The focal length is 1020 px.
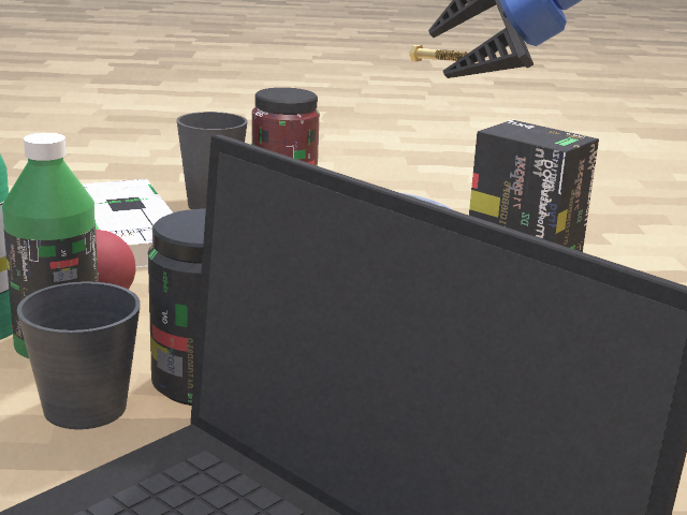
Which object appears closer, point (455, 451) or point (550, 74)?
point (455, 451)

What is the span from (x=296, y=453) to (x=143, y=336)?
0.26 metres

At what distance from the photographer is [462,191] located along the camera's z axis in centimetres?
124.9

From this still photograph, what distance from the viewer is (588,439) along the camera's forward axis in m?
0.49

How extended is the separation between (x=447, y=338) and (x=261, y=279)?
143 millimetres

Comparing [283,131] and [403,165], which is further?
[403,165]

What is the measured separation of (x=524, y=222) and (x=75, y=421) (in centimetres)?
46.6

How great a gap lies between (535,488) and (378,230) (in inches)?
6.28

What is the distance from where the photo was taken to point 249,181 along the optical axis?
625mm

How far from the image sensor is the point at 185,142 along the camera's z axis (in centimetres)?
110.4

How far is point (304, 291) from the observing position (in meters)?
0.61

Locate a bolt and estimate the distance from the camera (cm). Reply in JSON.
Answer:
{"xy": [434, 54], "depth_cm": 79.5}

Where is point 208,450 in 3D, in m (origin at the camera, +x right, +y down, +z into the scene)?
(-0.089, 0.127, 0.675)

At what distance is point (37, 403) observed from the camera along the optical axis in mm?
742

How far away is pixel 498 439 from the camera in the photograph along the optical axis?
52.7cm

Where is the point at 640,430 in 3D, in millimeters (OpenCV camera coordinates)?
(137, 80, 471)

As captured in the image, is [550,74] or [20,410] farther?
[550,74]

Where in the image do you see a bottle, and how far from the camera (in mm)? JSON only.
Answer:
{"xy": [46, 226], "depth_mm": 760}

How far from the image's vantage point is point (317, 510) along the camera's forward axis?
24.41 inches

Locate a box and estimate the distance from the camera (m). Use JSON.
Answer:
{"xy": [535, 180], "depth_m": 0.950}

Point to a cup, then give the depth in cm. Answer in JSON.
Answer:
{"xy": [83, 358], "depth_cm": 68.3}
